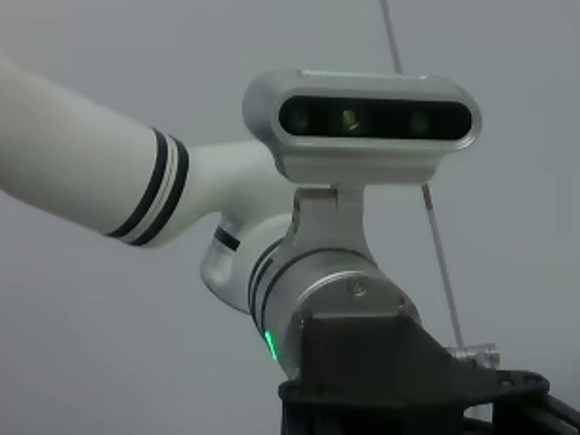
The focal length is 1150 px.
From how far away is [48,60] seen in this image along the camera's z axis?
34.10 inches

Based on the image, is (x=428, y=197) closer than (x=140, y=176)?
No

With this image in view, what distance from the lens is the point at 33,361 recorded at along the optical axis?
2.871 ft

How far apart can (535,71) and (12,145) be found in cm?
46.8

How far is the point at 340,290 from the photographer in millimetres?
482

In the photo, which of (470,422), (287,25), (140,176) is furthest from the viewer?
(287,25)

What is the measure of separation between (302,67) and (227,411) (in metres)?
0.263

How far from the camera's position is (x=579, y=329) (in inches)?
34.85

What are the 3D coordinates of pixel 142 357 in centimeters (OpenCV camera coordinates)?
(-10.8, 10.4, 87.2)

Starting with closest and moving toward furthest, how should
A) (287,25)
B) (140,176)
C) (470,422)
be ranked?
(470,422), (140,176), (287,25)

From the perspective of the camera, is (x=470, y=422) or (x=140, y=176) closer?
(x=470, y=422)

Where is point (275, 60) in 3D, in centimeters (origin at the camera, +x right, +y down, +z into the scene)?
(-1.1, -11.7, 86.3)

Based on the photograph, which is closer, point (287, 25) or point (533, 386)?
point (533, 386)

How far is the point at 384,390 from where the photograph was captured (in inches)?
16.96

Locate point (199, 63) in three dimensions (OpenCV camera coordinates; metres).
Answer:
(-0.067, -0.114, 0.864)

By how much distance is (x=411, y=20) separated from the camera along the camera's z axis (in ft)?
2.824

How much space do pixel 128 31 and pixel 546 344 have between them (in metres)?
0.396

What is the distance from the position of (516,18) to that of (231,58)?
0.215m

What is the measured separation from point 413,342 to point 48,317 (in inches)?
18.79

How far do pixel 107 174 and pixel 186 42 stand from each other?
1.117 feet

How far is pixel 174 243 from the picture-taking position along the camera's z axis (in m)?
0.862

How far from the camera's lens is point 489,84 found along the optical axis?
86.6cm

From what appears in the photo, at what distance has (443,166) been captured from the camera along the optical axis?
87.5cm
